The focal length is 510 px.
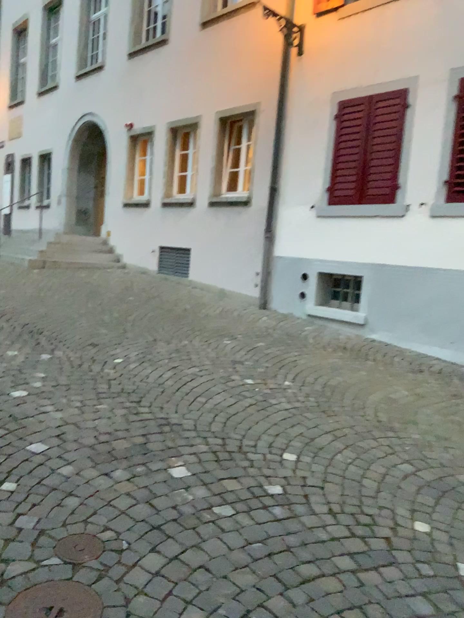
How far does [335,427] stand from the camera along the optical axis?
11.6 ft

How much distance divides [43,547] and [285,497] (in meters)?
1.15

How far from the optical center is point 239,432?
130 inches

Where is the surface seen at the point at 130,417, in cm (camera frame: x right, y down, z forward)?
(-64, 74, 327)

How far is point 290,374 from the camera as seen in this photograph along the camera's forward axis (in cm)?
464

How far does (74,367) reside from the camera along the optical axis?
4.11 metres

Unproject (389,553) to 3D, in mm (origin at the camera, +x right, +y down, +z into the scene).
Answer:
(680, 1080, 2207)

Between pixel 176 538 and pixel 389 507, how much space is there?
1.13 metres

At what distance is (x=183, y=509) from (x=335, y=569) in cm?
70

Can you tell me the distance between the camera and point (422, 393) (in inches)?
175

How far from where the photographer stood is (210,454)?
2.92 meters

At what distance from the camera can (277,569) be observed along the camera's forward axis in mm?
2006

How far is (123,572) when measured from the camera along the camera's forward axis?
1891 millimetres

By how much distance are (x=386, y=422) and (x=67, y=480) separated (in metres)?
2.30

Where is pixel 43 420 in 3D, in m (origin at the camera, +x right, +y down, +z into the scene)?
(-1.11, 0.70, 3.03)

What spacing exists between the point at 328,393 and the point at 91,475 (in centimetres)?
228

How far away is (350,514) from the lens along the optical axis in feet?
8.11
